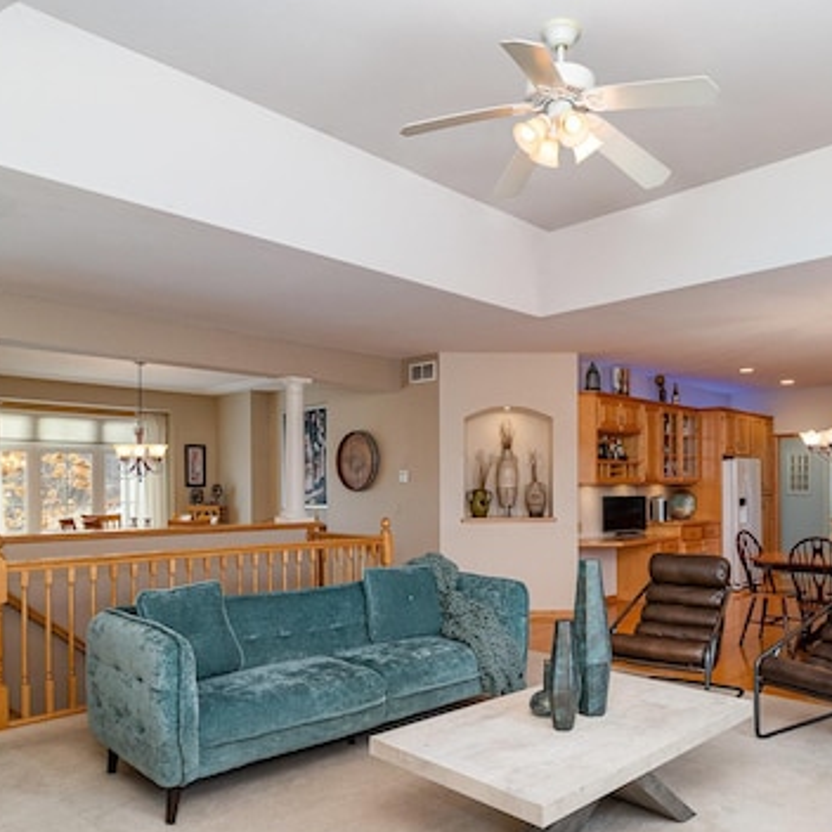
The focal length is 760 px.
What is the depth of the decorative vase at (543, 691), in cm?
309.9
